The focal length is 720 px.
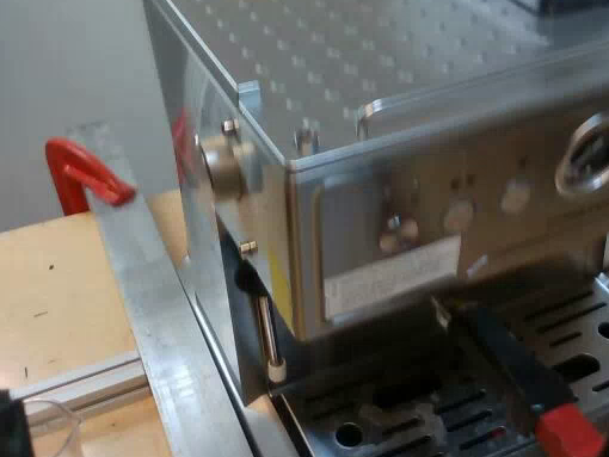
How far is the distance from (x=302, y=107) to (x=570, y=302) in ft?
1.181

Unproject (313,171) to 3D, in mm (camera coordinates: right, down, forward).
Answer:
(3, -22, 277)

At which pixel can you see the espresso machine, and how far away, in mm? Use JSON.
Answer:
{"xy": [416, 238], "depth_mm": 321}

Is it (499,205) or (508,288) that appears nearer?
(499,205)

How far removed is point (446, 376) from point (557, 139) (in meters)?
0.252

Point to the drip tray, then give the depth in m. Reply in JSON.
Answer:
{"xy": [416, 442], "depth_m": 0.484}

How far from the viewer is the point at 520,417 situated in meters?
0.347

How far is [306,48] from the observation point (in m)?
0.351

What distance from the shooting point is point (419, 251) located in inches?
12.91

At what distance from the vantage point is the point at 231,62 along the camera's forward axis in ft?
1.116

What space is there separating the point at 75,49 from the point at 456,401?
0.598m

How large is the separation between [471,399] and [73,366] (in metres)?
0.336

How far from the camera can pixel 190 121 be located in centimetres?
42.2

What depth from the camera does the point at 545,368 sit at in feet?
1.159

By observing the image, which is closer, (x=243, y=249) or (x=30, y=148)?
(x=243, y=249)

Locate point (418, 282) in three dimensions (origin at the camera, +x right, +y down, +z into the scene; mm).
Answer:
(54, 26, 342)

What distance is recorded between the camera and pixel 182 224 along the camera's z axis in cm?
72.5

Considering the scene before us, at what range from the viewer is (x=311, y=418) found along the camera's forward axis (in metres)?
0.501

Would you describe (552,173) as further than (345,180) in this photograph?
Yes
